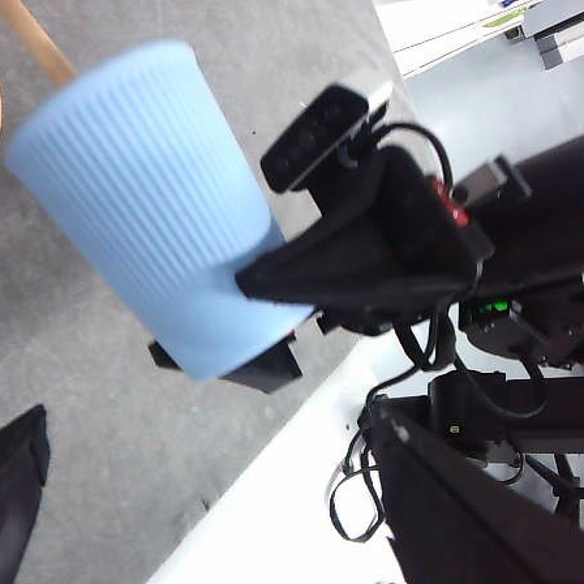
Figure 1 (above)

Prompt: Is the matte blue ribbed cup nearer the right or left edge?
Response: Left.

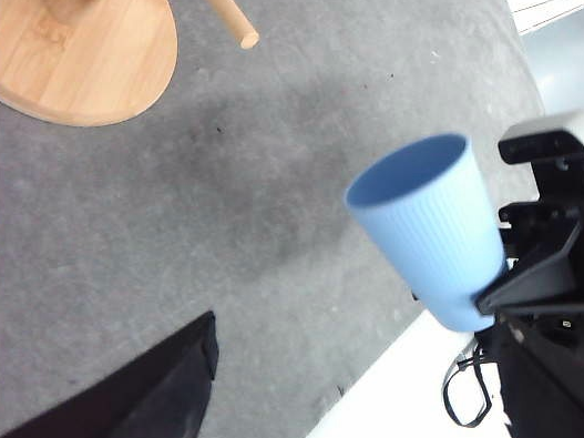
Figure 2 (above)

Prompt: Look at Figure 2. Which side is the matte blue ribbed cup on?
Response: Right.

